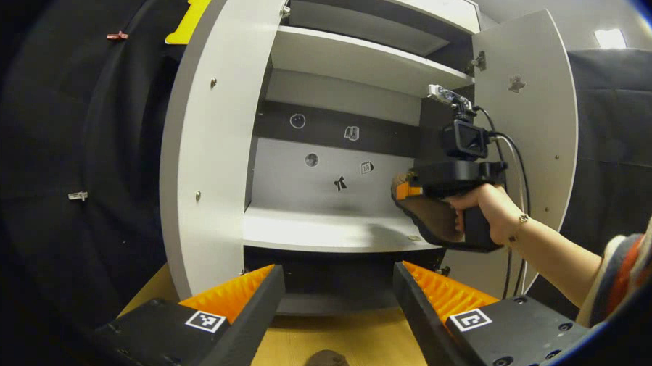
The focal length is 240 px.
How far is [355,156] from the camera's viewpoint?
2.357ft

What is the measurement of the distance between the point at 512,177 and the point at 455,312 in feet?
1.340

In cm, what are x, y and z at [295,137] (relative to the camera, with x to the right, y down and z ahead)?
(-9.3, -15.4, 68.1)

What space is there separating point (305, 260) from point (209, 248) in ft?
1.764

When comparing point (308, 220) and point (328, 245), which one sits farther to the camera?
point (308, 220)

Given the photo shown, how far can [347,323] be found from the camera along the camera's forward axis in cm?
56.0

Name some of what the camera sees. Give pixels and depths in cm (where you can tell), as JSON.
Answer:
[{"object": "cabinet", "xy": [375, 61], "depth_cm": 47.9}, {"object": "yellow floor", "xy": [375, 343]}]

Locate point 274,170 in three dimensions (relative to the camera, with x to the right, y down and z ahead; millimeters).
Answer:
(-156, -40, 688)

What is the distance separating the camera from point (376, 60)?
0.470 meters

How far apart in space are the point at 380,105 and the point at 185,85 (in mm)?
674

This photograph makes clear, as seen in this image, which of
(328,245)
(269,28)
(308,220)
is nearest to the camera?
(269,28)

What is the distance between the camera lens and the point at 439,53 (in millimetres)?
585

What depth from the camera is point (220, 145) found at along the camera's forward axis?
22.0 cm

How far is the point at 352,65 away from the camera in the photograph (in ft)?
1.745

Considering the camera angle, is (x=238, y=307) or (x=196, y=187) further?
(x=196, y=187)

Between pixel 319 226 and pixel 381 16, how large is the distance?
662 millimetres

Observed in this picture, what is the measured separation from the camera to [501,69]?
34.9 cm

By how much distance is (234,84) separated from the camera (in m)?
0.218
